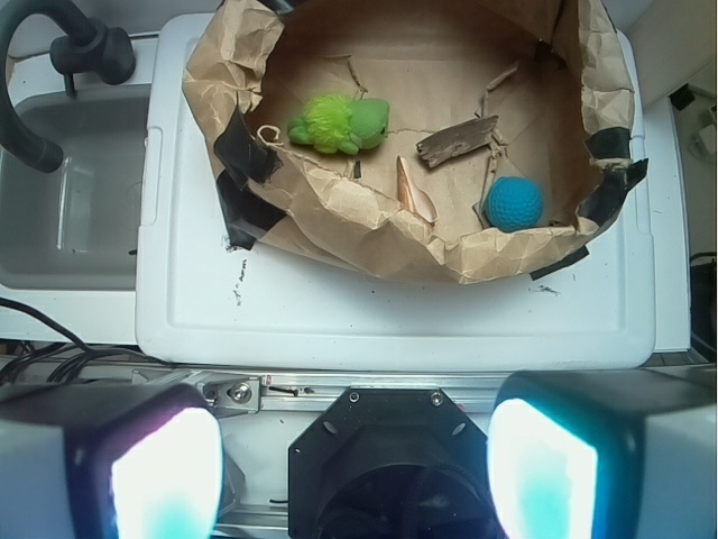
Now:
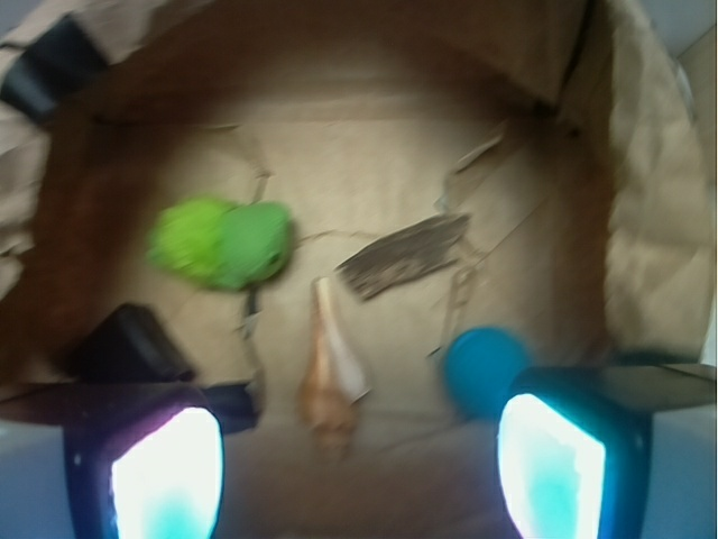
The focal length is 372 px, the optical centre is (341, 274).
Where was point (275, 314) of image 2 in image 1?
[373, 177]
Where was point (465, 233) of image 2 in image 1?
[494, 127]
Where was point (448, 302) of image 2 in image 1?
[484, 171]
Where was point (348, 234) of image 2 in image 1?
[419, 130]
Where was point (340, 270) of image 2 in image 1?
[416, 148]
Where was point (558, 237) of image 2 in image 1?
[551, 134]
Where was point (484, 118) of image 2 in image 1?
[503, 62]
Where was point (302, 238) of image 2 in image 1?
[388, 131]
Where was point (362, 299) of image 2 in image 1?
[430, 168]
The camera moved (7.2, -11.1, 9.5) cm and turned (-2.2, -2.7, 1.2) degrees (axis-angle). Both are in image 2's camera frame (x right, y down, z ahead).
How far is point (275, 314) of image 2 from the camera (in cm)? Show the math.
Match in image 1: (373, 177)
Lens distortion: small
Corrected for the turn = (373, 177) rotated by (2.2, 2.7, -1.2) degrees = (389, 160)
Parallax in y = 160 - 314 = -154 px
Pixels from centre = 160 - 274 = -114 px
Depth = (focal length * move down - pixels from centre * move ahead) / parallax = (372 * (-11.1) - (-114) * 9.5) / (-154) = (-4129.2 - (-1083)) / (-154) = -3046.2 / (-154) = 19.8 cm
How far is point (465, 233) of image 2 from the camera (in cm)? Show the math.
Match in image 1: (494, 127)
Lens distortion: small
Corrected for the turn = (494, 127) rotated by (2.2, 2.7, -1.2) degrees = (514, 103)
Parallax in y = 103 - 233 = -130 px
Pixels from centre = 103 - 274 = -171 px
Depth = (focal length * move down - pixels from centre * move ahead) / parallax = (372 * (-11.1) - (-171) * 9.5) / (-130) = (-4129.2 - (-1624.5)) / (-130) = -2504.7 / (-130) = 19.3 cm
